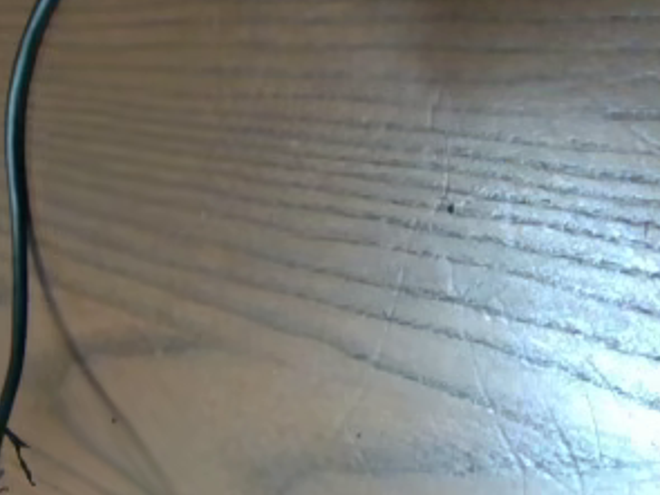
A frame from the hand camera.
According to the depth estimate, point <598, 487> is 151 millimeters from the camera.
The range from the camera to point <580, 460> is 151 millimeters.
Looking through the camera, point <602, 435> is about 146 millimeters away.
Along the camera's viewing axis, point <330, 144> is 152 millimeters out.
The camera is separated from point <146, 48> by 168 millimeters.
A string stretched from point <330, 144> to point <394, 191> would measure 17 millimeters.
